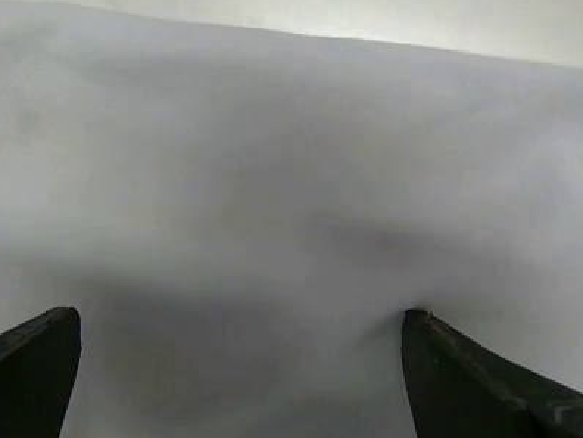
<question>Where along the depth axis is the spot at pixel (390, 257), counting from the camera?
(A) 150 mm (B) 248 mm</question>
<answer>A</answer>
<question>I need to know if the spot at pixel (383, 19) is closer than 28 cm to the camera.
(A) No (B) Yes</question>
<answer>B</answer>
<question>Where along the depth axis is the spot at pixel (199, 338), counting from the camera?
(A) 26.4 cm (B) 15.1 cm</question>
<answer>B</answer>
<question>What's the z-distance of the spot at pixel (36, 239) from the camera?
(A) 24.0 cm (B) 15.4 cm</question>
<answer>B</answer>
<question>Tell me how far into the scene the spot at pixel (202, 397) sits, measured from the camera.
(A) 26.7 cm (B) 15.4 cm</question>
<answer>B</answer>
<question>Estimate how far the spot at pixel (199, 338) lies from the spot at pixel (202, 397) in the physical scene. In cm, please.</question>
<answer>1.7 cm.</answer>
